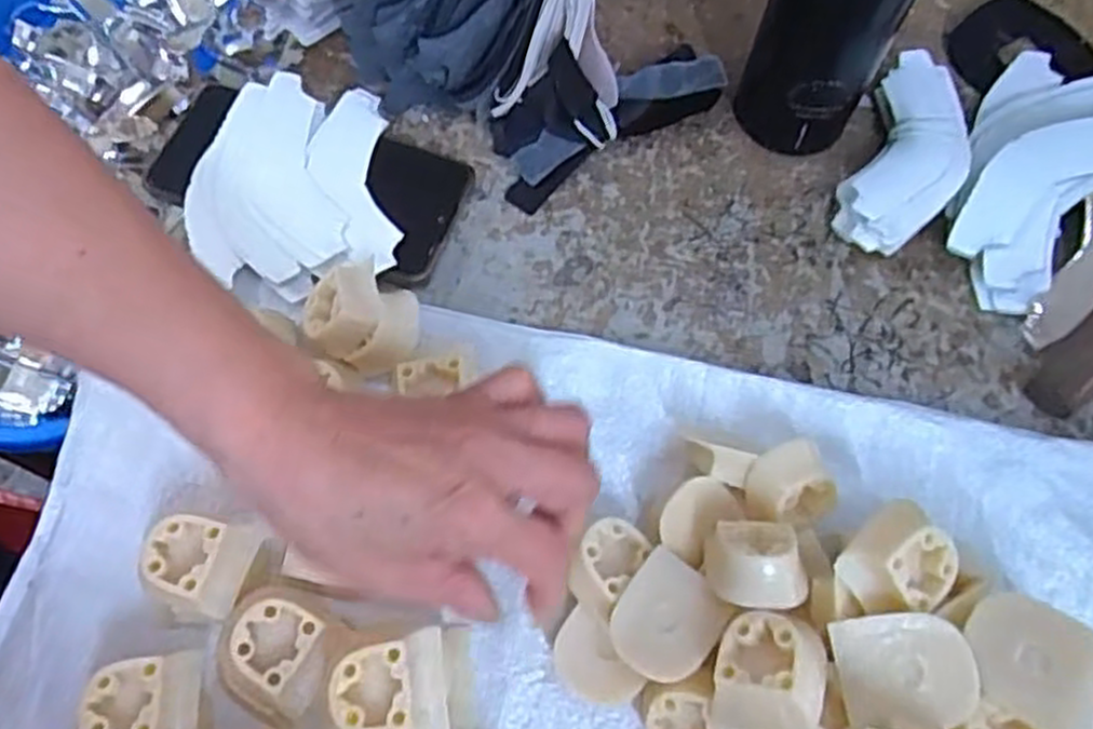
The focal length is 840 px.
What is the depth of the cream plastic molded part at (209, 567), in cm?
35.2
